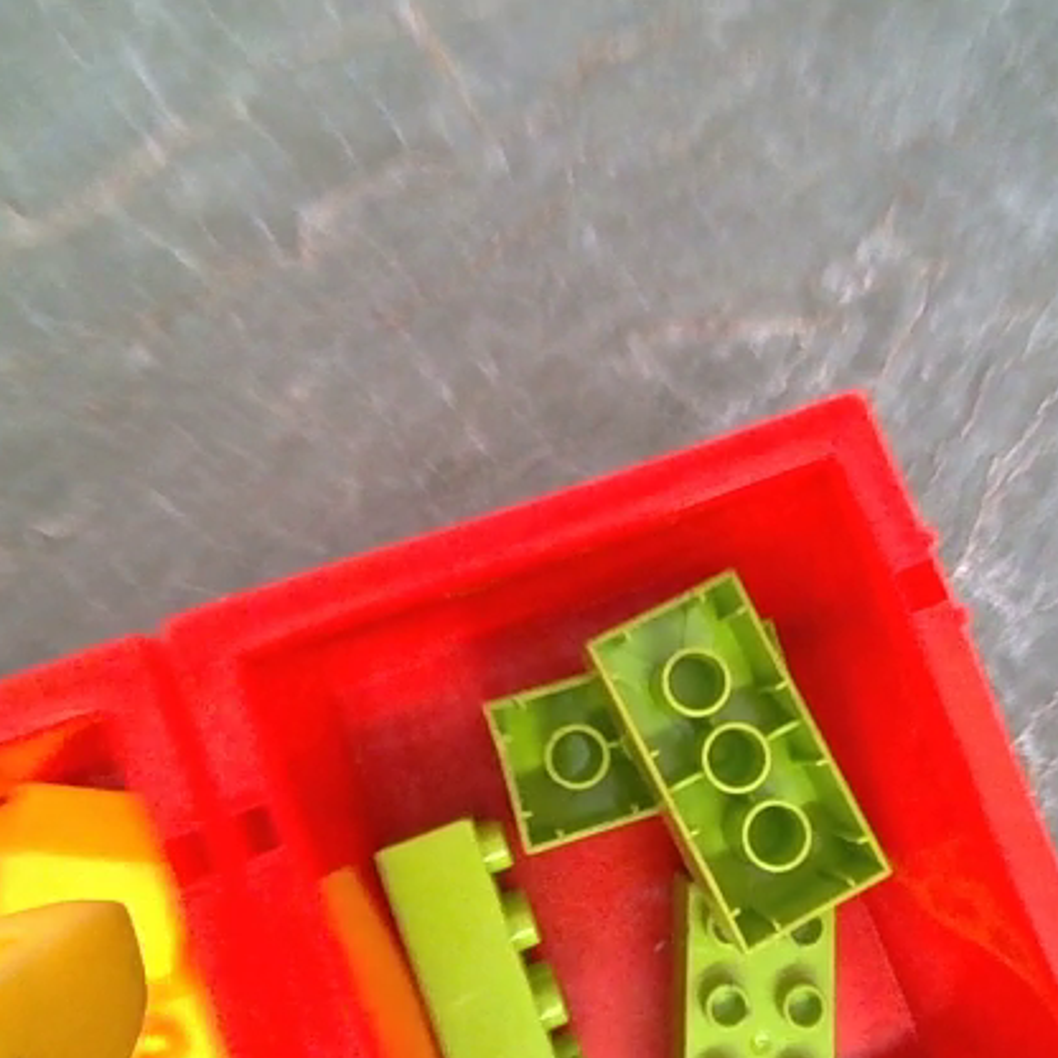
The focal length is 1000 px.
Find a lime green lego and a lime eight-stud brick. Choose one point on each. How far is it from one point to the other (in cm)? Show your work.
Lime green lego: pixel (497, 1008), depth ≈ 18.8 cm
Lime eight-stud brick: pixel (756, 1010), depth ≈ 20.5 cm
Difference in the image plane ≈ 5.2 cm
Depth difference = 20.5 - 18.8 = 1.7 cm
Straight-line distance = √(difference in the image plane² + depth difference²) = √(5.2² + 1.7²) = 5.5 cm
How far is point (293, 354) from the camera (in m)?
0.24
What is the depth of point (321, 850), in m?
0.16
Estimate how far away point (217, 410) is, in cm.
23.6
